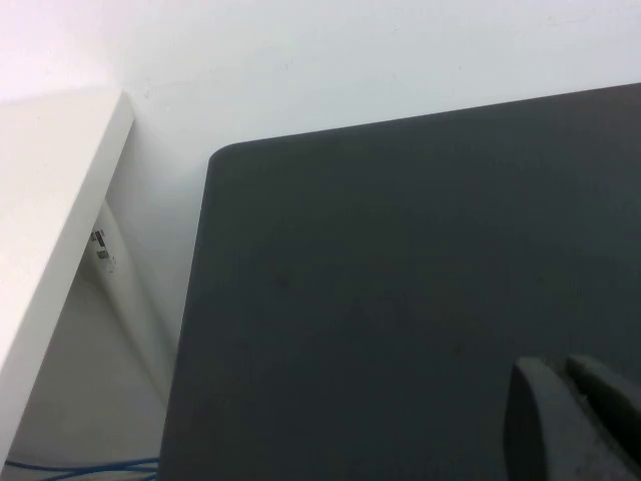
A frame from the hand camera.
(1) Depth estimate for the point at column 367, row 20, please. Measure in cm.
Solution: 59.8cm
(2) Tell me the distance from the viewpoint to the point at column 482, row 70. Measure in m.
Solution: 0.645m
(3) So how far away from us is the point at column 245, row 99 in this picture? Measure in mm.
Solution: 632mm
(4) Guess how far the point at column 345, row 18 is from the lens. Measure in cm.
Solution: 59.5cm
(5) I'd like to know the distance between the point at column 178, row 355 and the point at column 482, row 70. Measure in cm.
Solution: 43.1cm
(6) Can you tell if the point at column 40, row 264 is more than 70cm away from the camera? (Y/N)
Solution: N
